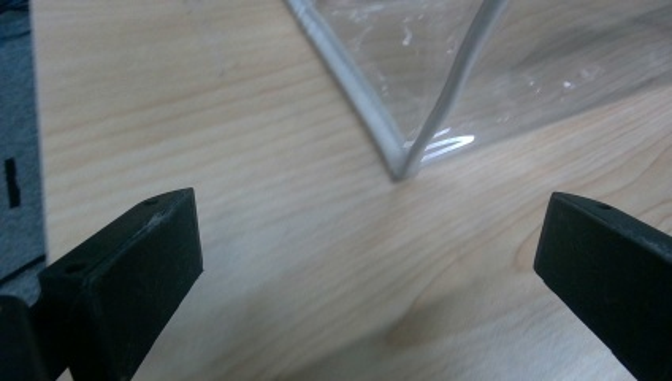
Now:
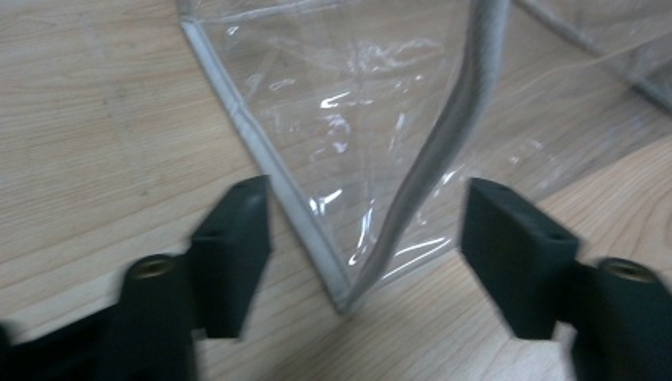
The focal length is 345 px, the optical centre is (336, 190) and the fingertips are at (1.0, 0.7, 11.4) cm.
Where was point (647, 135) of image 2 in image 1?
out of view
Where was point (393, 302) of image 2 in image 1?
[444, 176]
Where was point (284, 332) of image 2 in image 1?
[346, 189]
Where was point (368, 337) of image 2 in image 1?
[420, 201]
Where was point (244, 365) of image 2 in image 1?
[311, 210]
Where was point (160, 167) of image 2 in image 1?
[235, 55]
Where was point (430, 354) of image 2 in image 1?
[476, 220]
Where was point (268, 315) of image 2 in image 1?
[331, 176]
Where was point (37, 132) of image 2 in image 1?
[129, 21]
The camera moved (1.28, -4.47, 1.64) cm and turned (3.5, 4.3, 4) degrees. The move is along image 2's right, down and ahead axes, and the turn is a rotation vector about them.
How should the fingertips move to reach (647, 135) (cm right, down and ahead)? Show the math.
In image 1: out of view, so can't triangulate
Estimated depth ≈ 20.2 cm
Right of the camera ≈ 18.4 cm
Down from the camera ≈ -3.3 cm
From the fingertips = (right, down, depth) - fingertips = (18.4, -3.3, 20.2) - (1.0, 0.7, 11.4) = (17.4, -4.0, 8.8) cm
Between the fingers? no
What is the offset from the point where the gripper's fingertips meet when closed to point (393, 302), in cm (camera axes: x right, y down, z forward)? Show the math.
In image 1: (444, 176)
Lens distortion: small
With the camera's turn undone = (444, 176) rotated by (-3.5, -4.3, -4) degrees = (416, 191)
Parallax in y = 191 - 302 = -111 px
Pixels from centre = 191 - 190 = 1 px
Depth = (focal length * move down - pixels from centre * move ahead) / parallax = (345 * (-4.47) - 1 * 1.64) / (-111) = (-1542.15 - 1.64) / (-111) = -1543.79 / (-111) = 13.9 cm
Right of the camera = (x - centre x) * depth / focal length = (393 - 336) * 13.9 / 345 = 2.3 cm
Down from the camera = (y - centre y) * depth / focal length = (302 - 190) * 13.9 / 345 = 4.5 cm
From the fingertips = (right, down, depth) - fingertips = (2.3, 4.5, 13.9) - (1.0, 0.7, 11.4) = (1.3, 3.8, 2.5) cm
Between the fingers? no
